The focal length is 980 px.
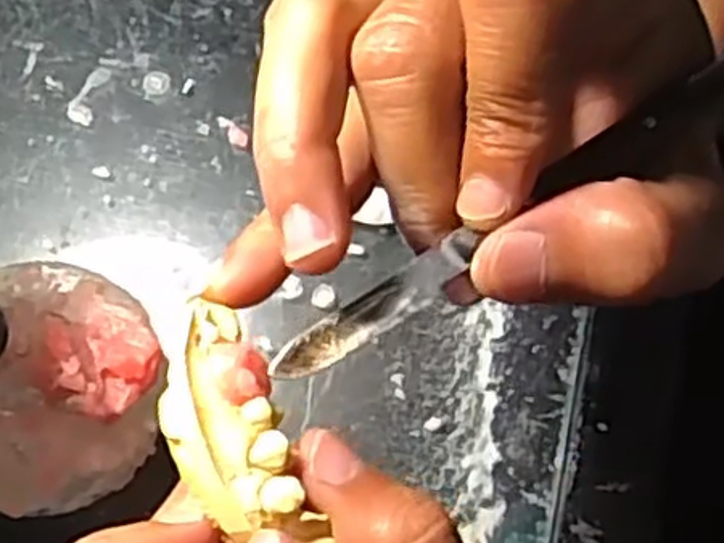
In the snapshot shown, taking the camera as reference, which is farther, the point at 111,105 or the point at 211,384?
the point at 111,105

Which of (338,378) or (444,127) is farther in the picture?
(338,378)

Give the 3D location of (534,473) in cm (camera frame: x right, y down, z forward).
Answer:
(5.8, 6.8, 32.8)

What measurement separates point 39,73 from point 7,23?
1.05 inches

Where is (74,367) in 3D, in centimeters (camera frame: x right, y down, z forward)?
(-7.6, 2.5, 25.7)

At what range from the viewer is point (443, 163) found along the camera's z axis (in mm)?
189

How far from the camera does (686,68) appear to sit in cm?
20.5

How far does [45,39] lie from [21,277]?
0.128 m

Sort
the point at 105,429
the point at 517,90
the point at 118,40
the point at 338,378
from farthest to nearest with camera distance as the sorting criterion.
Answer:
the point at 118,40
the point at 338,378
the point at 105,429
the point at 517,90

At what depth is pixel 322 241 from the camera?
0.578 ft

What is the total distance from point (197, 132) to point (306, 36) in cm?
18.5

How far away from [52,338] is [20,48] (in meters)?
0.163

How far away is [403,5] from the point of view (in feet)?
0.619

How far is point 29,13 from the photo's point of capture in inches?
14.93

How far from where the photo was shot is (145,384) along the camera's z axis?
273 millimetres

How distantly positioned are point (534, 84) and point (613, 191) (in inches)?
1.02

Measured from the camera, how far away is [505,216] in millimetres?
186

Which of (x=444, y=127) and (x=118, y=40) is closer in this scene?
(x=444, y=127)

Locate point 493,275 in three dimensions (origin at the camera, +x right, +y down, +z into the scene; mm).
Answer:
(25, 1, 187)

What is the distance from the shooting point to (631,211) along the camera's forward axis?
18.2cm

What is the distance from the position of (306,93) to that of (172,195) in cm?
18.0

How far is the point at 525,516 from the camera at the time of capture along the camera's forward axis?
0.324m

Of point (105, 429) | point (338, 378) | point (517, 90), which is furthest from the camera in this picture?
point (338, 378)
